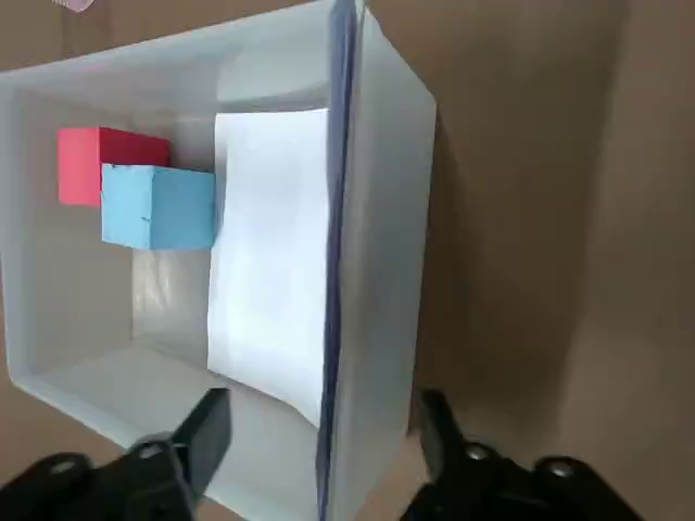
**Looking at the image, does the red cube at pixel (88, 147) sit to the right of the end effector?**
Nope

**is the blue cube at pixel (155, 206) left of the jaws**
Yep

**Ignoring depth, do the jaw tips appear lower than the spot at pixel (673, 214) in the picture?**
Yep

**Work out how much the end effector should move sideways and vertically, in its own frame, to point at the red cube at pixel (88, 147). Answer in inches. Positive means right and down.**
(-7.7, -4.8)

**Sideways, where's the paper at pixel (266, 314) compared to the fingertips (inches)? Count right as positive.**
-2.3

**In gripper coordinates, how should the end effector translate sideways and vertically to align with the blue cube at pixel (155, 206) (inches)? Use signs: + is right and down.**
(-5.2, -2.9)

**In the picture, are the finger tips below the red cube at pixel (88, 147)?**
Yep

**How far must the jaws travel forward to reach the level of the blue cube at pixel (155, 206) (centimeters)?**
14.9

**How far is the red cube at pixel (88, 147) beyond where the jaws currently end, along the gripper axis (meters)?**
0.180

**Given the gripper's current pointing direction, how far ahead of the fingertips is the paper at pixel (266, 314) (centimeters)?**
16.8

